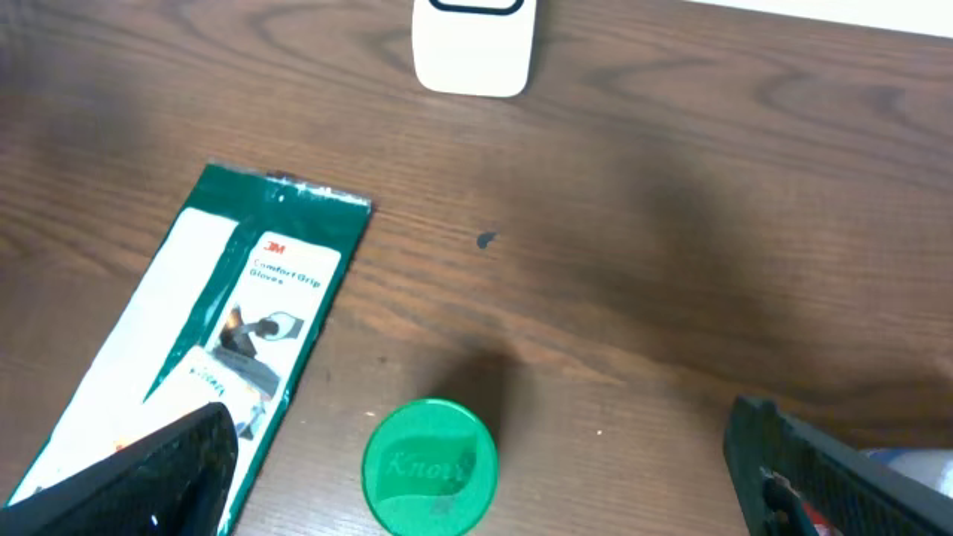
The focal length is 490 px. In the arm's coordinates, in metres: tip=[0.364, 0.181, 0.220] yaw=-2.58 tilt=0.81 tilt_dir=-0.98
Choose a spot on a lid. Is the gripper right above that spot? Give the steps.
Lid: pixel (429, 466)
Where the gripper would land: (480, 453)
Gap right in the image ≈ -0.024 m
Gap up in the image ≈ -0.006 m
Image right, in the arm's axes = (cos(yaw), sin(yaw)) = (cos(-2.58), sin(-2.58)) = (-0.846, -0.533)
Image up, in the arm's axes = (-sin(yaw), cos(yaw)) = (0.533, -0.846)
Move = gap right * image right + gap up * image up = -0.024 * (-0.846, -0.533) + (-0.006) * (0.533, -0.846) = (0.017, 0.018) m
Goal = tip + move = (0.364, 0.181) + (0.017, 0.018) = (0.381, 0.199) m
Length of the move = sqrt(0.017^2 + 0.018^2) = 0.025 m
Lined up (within 0.02 m)? 0.025 >= 0.02, so no
